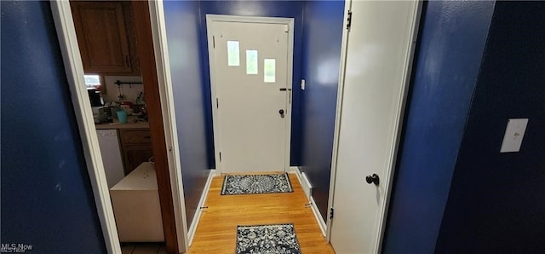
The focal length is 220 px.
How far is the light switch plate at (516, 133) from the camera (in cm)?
72.3
